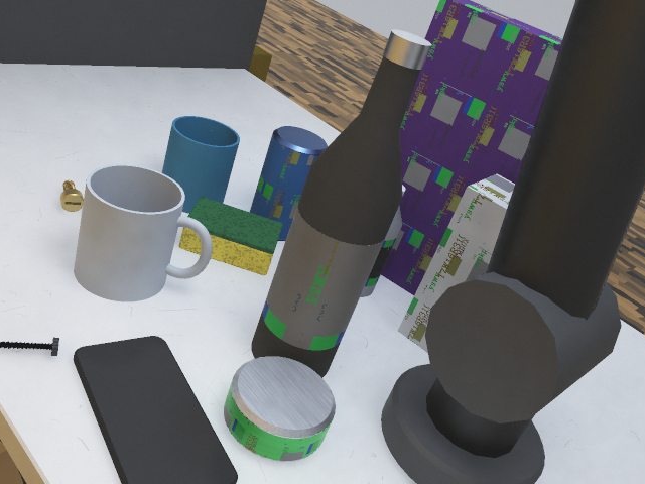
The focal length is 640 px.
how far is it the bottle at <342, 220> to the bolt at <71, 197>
33.4 centimetres
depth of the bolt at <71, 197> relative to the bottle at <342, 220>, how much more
18.4 centimetres
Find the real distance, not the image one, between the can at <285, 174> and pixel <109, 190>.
19.6 centimetres
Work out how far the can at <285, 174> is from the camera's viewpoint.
70.8 centimetres
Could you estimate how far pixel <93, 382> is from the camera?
48.1 centimetres
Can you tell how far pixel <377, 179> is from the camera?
47.0 centimetres
